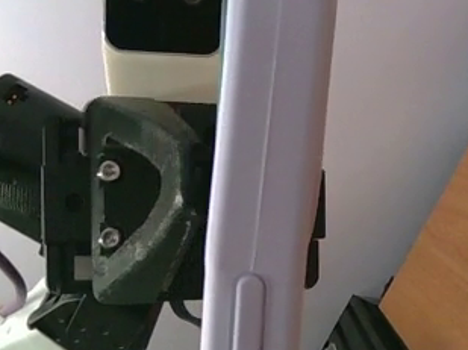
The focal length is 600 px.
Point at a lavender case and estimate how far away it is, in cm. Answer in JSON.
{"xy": [264, 199], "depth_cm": 6.7}
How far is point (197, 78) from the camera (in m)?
0.211
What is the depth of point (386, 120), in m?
0.685
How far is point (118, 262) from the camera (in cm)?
17.3
